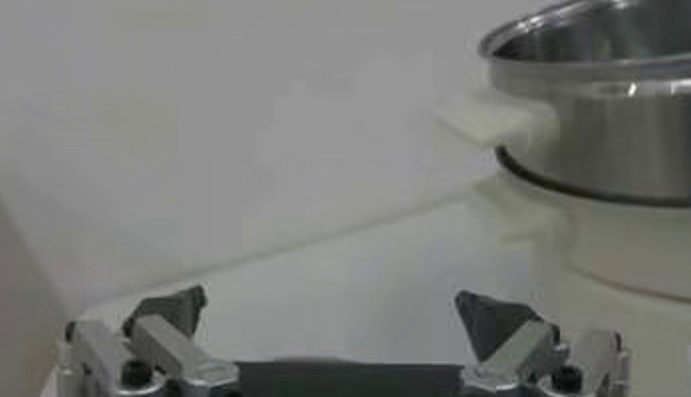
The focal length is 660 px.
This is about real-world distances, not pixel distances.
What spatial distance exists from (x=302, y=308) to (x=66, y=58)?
0.356m

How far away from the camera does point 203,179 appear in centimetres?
71.7

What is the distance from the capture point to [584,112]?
1.097ft

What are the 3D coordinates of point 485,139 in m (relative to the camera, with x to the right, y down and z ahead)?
(0.075, -0.032, 0.358)

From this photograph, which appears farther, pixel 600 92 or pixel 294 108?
pixel 294 108

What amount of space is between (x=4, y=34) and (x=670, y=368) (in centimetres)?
64.9

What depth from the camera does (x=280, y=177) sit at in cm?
72.6

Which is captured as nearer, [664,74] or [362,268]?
[664,74]

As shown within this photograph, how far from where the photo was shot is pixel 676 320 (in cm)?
35.3

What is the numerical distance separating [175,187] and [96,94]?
0.132m

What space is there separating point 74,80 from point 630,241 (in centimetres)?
55.8

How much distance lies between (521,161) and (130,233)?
1.602ft

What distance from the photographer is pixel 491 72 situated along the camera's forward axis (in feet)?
1.336

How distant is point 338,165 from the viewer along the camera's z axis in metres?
0.730

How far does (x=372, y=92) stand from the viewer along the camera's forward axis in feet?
2.320

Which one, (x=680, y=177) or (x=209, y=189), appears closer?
(x=680, y=177)

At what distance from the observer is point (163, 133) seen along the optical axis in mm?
696

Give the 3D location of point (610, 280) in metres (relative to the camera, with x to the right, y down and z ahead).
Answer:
(0.146, 0.045, 0.375)

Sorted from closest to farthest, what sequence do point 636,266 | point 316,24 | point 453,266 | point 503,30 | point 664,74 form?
point 664,74
point 636,266
point 503,30
point 453,266
point 316,24

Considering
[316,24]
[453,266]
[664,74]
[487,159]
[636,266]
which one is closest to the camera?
[664,74]

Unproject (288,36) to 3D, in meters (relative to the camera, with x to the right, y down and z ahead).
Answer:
(-0.060, -0.171, 0.678)

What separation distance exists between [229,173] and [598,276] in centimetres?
43.9

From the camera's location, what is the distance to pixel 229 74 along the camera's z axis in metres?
0.683
